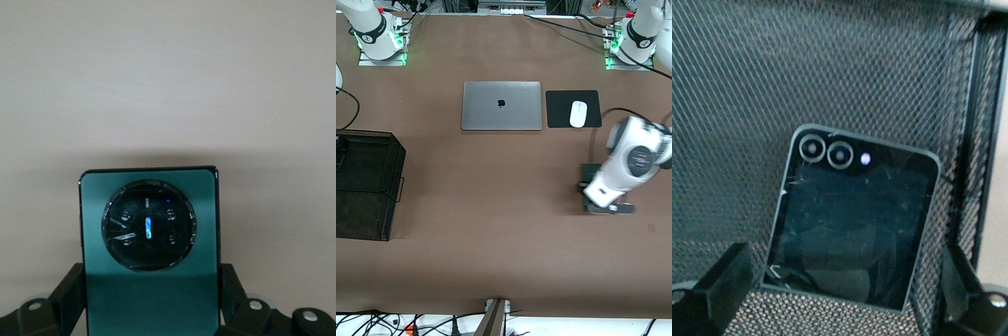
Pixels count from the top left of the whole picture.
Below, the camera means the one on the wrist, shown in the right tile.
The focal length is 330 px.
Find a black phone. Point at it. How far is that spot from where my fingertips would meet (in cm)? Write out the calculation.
Where the fingertips would meet: pixel (849, 252), depth ≈ 16.4 cm
Black phone: pixel (851, 226), depth ≈ 15.7 cm
Forward = object depth - fingertip depth = 15.7 - 16.4 = -0.7 cm
Right of the fingertips ≈ 0.1 cm
Down from the fingertips ≈ -1.5 cm
Total distance = sqrt(forward^2 + right^2 + down^2) = sqrt((-0.7)^2 + 0.1^2 + (-1.5)^2) = 1.7 cm
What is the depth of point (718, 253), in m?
0.294
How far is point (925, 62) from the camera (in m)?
0.289
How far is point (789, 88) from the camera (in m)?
0.282
